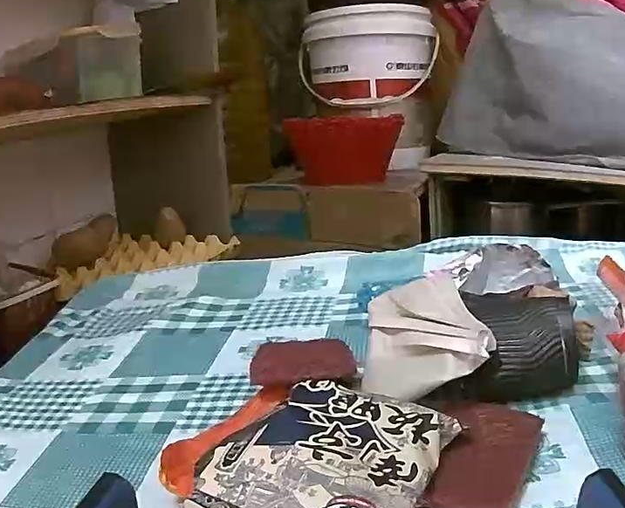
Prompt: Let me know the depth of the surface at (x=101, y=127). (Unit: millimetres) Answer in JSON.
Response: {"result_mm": 1024}

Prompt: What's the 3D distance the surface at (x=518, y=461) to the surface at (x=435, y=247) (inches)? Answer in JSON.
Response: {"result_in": 14.4}

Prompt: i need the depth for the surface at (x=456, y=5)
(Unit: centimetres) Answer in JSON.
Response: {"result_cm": 125.2}

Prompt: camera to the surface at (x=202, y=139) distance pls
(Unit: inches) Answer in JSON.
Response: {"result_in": 37.9}

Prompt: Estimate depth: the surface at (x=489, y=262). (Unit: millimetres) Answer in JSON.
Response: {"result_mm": 391}

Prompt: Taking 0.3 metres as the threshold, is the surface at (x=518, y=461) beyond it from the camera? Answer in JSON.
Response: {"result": false}

